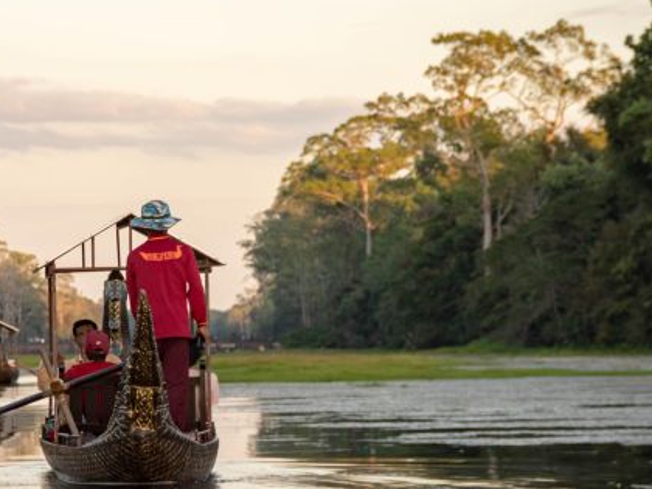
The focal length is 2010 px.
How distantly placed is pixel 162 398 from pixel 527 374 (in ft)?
149

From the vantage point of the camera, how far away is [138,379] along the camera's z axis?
18224 mm

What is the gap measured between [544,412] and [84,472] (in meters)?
19.4

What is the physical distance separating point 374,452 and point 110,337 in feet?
17.8

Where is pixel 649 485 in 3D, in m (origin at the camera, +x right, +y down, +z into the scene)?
(3.14, 2.34, 19.79)

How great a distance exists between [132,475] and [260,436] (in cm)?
1075

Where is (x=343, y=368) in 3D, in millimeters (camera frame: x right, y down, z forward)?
(644, 4524, 73403)

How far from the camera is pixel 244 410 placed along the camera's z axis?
133 ft

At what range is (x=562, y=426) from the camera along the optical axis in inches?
1272

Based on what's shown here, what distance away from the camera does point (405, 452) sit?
1003 inches

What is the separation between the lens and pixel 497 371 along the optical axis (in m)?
66.4

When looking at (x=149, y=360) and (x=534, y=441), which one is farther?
(x=534, y=441)

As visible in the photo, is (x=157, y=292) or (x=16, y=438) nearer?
(x=157, y=292)

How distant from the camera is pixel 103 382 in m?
20.2

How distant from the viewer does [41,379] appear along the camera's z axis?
2014 cm

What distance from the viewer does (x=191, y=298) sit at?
1882cm

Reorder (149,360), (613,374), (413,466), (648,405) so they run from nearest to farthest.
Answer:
(149,360), (413,466), (648,405), (613,374)

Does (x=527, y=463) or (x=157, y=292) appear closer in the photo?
(x=157, y=292)

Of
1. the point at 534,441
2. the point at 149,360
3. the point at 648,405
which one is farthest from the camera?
the point at 648,405

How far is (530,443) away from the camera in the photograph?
2753 cm

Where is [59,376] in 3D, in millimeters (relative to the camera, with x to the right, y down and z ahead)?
(-2729, 1354, 20510)

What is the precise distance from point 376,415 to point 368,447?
35.2ft

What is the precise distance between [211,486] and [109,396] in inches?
57.0
